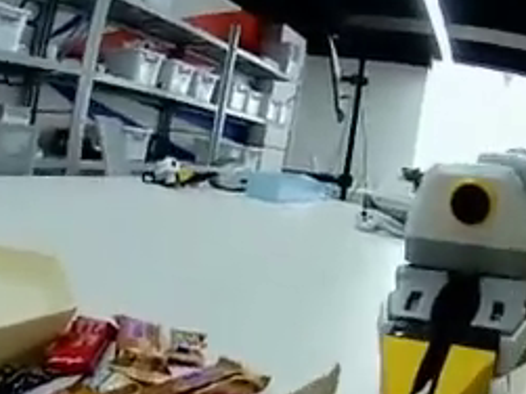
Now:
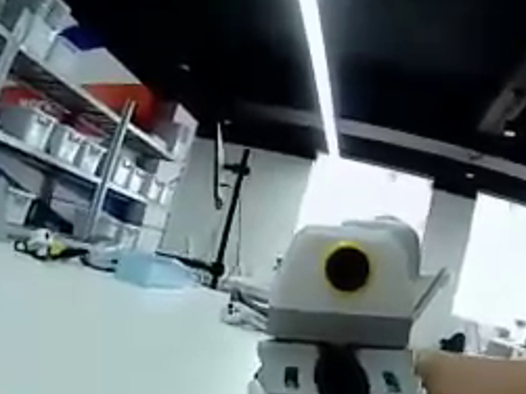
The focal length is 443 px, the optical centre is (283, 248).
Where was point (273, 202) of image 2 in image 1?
[393, 111]
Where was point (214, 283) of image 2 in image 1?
[344, 195]
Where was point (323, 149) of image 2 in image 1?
[437, 56]
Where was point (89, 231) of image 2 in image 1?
[212, 157]
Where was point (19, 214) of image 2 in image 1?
[140, 150]
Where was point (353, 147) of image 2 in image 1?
[466, 52]
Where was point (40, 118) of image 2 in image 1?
[147, 56]
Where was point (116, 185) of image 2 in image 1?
[233, 110]
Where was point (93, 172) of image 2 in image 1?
[208, 100]
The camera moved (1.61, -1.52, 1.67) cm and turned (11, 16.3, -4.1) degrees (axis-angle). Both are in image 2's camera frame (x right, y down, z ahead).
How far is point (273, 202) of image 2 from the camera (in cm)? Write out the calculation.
Same point in image 1: (393, 111)
Lens distortion: too large to triangulate
Depth ≈ 566.8 cm
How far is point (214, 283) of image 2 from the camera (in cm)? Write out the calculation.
Same point in image 1: (344, 195)
Lens distortion: small
Without the rotation = (344, 195) rotated by (-11, -16.3, 4.1) degrees = (217, 281)
Disparity in x = 217 − 214 = 3 px, too small to triangulate
Depth ≈ 222.0 cm
